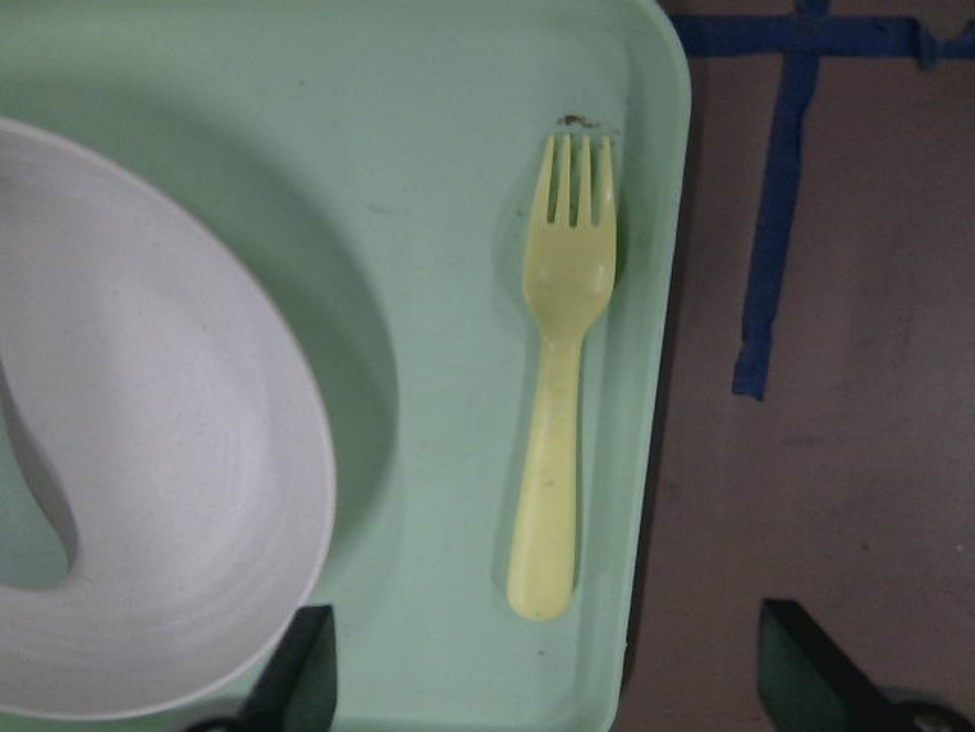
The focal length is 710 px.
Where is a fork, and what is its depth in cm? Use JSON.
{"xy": [570, 255], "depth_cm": 19.9}
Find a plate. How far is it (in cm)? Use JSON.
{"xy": [168, 423], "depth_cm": 22.7}
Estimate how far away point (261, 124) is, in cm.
19.7
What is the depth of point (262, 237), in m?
0.208
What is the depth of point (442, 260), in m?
0.210
